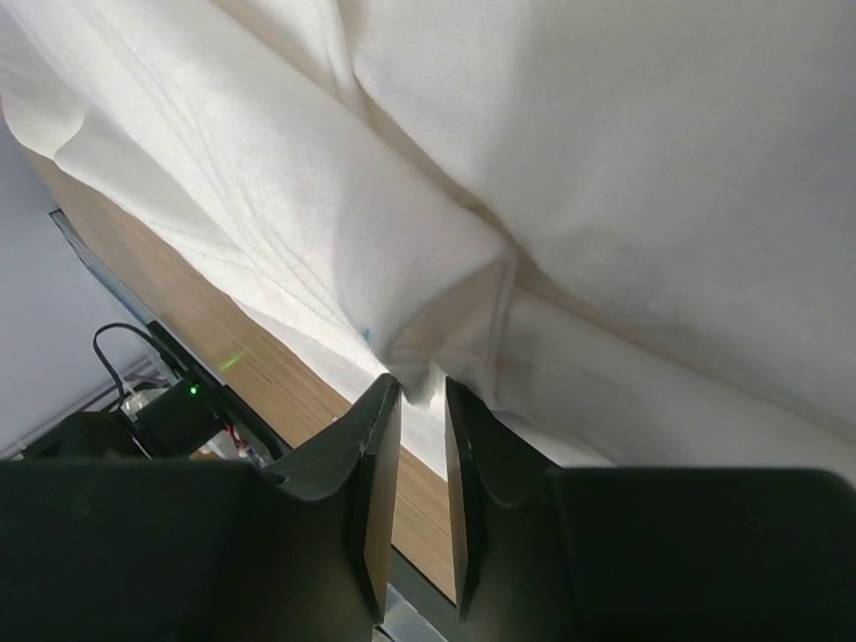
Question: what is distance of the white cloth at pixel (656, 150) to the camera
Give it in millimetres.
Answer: 68mm

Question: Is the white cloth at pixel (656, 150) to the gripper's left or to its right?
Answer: Right

